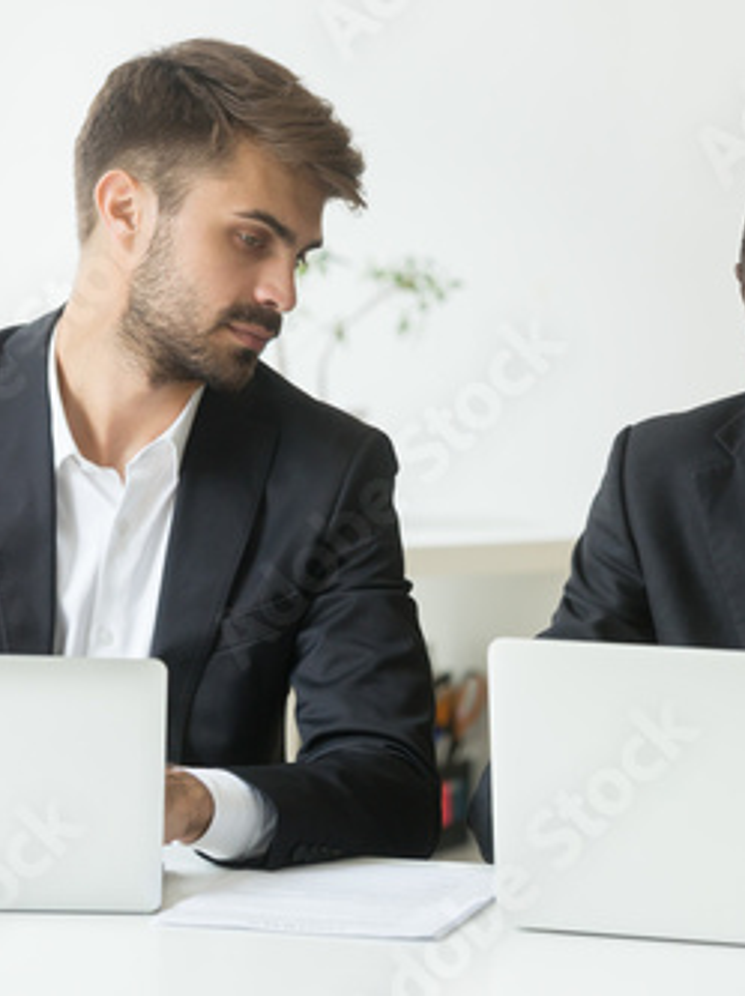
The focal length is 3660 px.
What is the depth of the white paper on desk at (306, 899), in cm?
308.5
